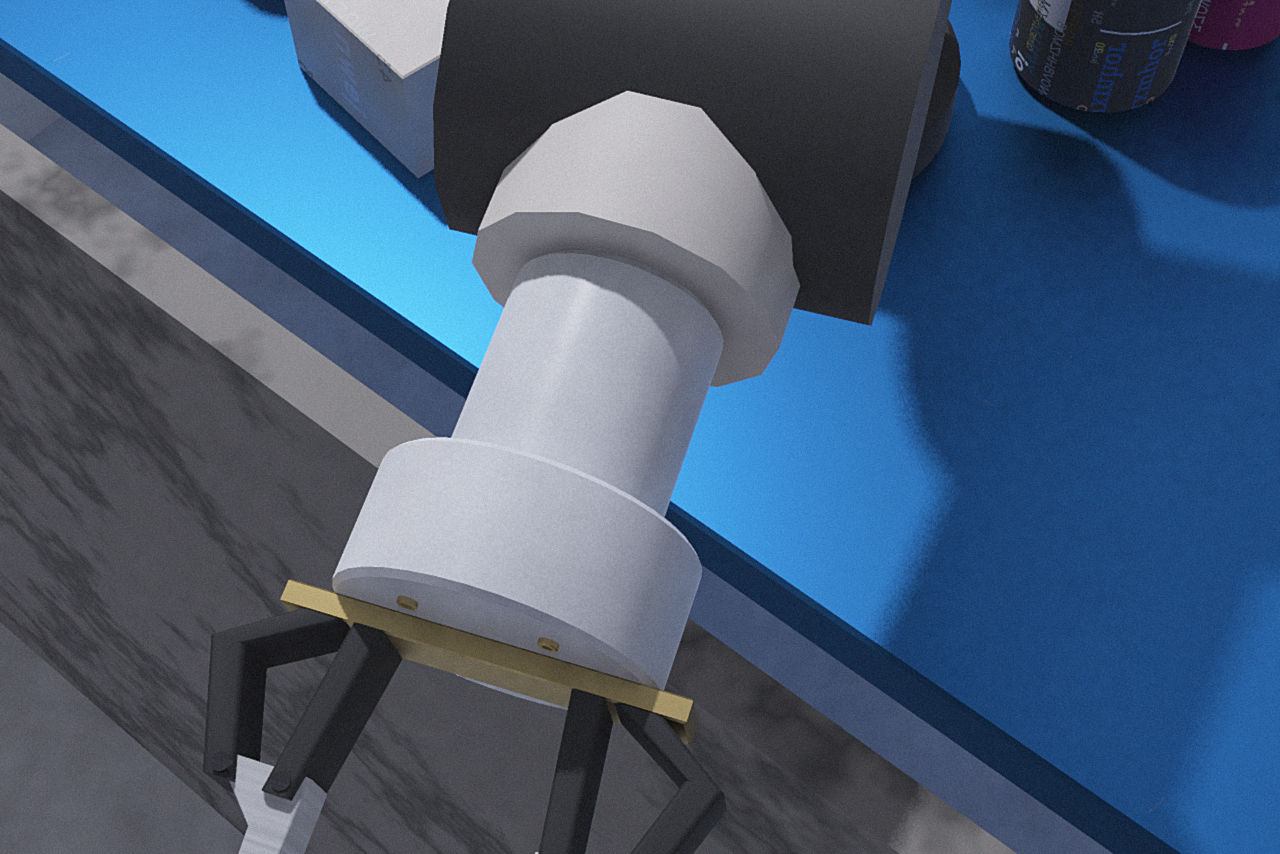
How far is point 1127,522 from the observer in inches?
25.97

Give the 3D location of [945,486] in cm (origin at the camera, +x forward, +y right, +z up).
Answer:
(66.8, 12.0, -2.3)

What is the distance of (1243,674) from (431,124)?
398mm

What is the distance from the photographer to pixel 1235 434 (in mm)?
682

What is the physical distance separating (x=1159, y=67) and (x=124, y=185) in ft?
3.73

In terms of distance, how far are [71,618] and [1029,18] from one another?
723mm

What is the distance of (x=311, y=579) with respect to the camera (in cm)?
66.5

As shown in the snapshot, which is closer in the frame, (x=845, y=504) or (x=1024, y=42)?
(x=845, y=504)

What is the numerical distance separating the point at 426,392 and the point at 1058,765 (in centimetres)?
96.7

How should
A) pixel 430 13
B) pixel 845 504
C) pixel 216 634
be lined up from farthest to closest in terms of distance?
pixel 430 13
pixel 845 504
pixel 216 634

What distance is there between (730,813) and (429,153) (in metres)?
0.35

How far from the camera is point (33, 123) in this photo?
5.434 ft

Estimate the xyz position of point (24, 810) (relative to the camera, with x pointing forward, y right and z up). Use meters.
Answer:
(1.284, -0.463, -0.289)

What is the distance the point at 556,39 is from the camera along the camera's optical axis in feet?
1.36

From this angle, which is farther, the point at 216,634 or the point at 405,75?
the point at 405,75

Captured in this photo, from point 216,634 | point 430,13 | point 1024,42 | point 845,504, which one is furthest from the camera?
point 1024,42

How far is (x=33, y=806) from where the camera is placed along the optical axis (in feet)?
4.22

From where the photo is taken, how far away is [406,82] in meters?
0.71

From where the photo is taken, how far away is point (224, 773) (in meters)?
0.38

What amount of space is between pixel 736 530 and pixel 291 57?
0.32 m

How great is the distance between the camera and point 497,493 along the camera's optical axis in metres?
0.37

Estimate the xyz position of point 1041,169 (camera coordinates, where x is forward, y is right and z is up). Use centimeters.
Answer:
(76.1, 17.9, 11.5)
